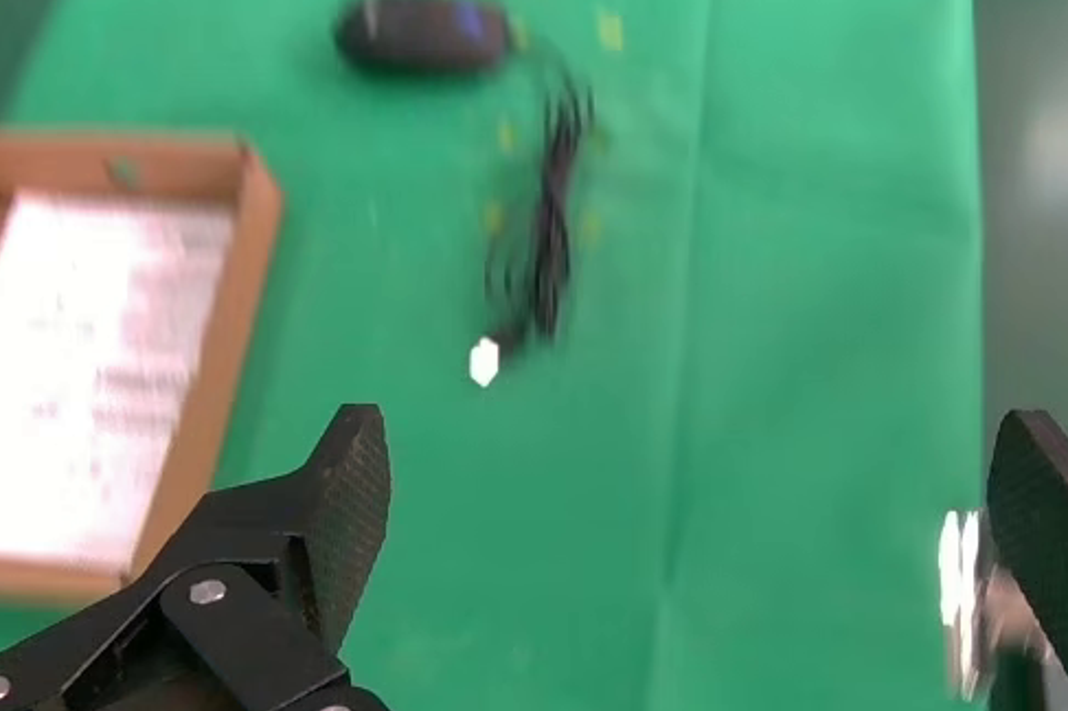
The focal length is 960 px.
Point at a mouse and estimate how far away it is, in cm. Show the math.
Pixel: (417, 29)
Opposite edges: (336, 29), (509, 29)
Size in pixels = 509 - 336 = 173 px
True size ≈ 10.6 cm
Distance from the camera = focal length × true size / size in pixels = 960 × 10.6 / 173 = 58.8 cm
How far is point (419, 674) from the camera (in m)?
0.43
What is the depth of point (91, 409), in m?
0.49
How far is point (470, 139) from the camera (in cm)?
56.9
